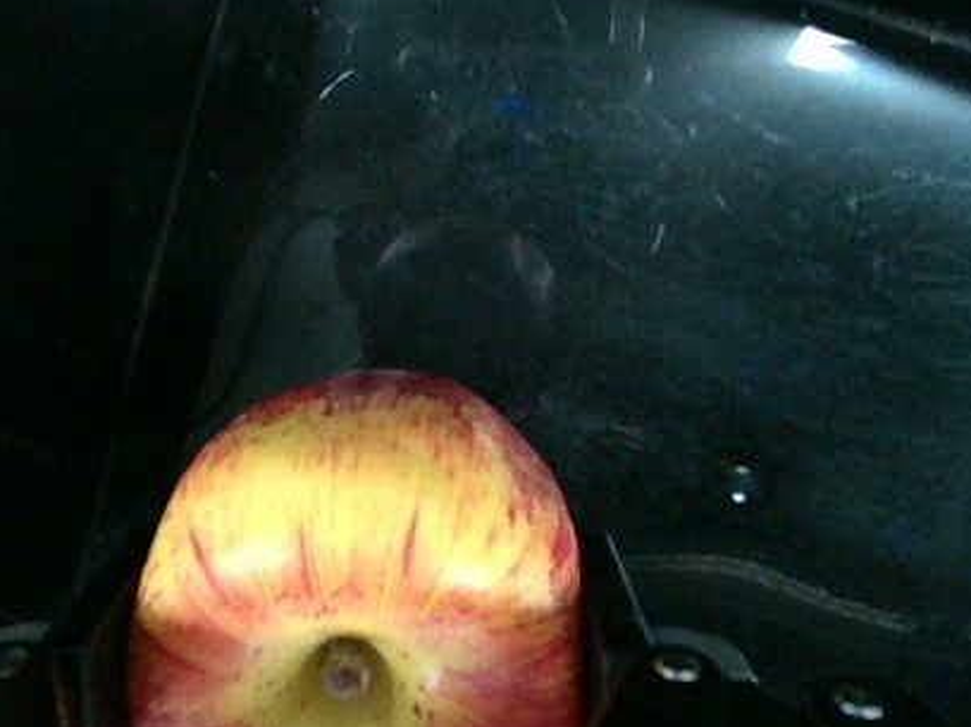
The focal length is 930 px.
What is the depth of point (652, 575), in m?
0.226
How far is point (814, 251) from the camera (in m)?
0.205
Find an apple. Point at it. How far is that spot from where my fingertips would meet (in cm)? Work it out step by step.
Where the fingertips would meet: pixel (364, 602), depth ≈ 16.4 cm
Apple: pixel (354, 642), depth ≈ 12.4 cm
Forward = object depth − fingertip depth = 12.4 − 16.4 = -4.0 cm
Right of the fingertips ≈ 0.1 cm
Down from the fingertips ≈ -1.0 cm
Distance = √(forward² + right² + down²) = √((-4.0)² + 0.1² + (-1.0)²) = 4.1 cm
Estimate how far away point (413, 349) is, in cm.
22.3
